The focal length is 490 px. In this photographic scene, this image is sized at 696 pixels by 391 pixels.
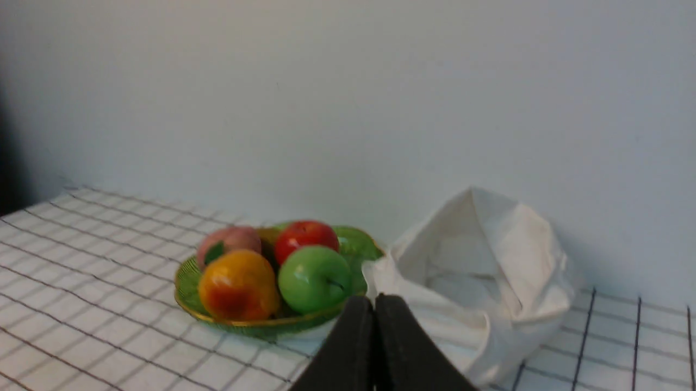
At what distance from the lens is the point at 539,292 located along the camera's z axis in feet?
1.56

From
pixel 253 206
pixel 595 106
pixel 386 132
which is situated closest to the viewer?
pixel 595 106

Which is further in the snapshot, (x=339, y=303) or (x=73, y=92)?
(x=73, y=92)

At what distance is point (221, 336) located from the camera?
1.837 feet

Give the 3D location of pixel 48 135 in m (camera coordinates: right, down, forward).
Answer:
(-0.634, -0.141, 1.012)

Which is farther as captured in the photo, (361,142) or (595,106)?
(361,142)

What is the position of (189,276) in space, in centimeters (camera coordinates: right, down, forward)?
(-21.1, 9.0, 61.8)

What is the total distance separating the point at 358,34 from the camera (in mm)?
610

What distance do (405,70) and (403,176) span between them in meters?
0.14

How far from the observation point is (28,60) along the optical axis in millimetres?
943

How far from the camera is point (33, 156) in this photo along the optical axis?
3.512 ft

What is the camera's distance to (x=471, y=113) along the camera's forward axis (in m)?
0.58

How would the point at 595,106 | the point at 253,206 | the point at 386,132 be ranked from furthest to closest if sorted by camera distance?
the point at 253,206
the point at 386,132
the point at 595,106

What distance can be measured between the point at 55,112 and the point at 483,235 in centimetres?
85.9

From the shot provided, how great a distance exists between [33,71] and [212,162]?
439mm

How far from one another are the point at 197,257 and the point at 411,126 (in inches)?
12.43

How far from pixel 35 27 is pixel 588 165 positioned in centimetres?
94.9

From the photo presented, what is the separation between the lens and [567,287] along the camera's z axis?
0.48m

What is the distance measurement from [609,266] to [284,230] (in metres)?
0.40

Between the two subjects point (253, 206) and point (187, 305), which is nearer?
point (187, 305)

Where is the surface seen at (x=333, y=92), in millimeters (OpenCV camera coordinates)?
(-33, -151, 659)

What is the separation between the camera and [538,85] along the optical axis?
1.763 ft

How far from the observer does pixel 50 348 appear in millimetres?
558
